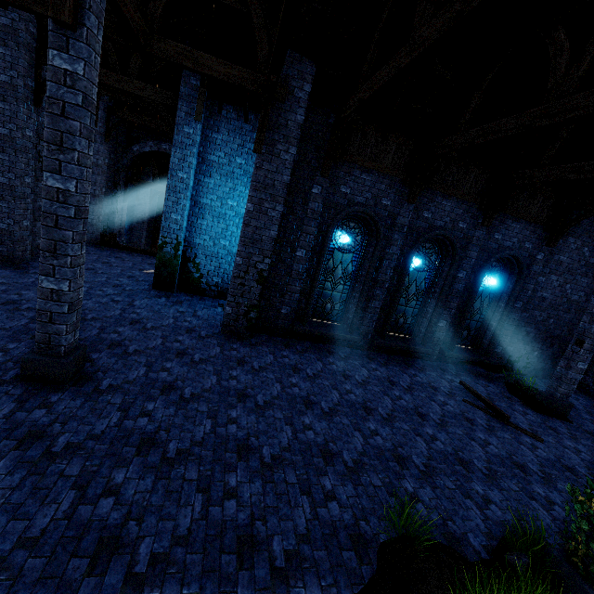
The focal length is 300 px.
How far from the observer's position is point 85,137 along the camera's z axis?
4.57 meters

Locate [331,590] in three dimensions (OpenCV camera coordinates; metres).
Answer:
(0.39, 3.29, 3.32)

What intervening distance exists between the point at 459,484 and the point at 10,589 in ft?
20.6

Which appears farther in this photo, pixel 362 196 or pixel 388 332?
pixel 388 332

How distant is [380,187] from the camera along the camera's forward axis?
933 centimetres

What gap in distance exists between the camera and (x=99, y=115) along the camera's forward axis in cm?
1428

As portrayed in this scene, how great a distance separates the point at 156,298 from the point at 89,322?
3.03 metres

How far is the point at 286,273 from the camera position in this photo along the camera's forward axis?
9.53m

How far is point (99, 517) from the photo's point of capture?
3443 mm

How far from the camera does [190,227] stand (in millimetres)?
11406

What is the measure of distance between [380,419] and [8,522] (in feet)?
20.4

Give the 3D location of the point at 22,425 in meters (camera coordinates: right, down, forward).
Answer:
(-4.01, 1.88, 4.34)

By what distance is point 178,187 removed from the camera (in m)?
10.7

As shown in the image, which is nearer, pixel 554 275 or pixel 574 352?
pixel 574 352

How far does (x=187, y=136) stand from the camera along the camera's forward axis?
33.8 ft

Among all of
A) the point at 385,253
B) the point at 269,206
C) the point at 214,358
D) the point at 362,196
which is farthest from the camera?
the point at 385,253

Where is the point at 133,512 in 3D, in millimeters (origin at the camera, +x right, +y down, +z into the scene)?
(-1976, 2603, 3582)

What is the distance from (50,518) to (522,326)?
1482cm

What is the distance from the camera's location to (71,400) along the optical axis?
5.05 meters

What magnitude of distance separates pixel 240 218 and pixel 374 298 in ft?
19.6

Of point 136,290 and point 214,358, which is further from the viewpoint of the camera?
point 136,290

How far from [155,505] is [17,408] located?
284 centimetres

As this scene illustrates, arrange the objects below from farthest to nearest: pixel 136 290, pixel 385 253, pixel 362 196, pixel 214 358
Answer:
pixel 136 290, pixel 385 253, pixel 362 196, pixel 214 358
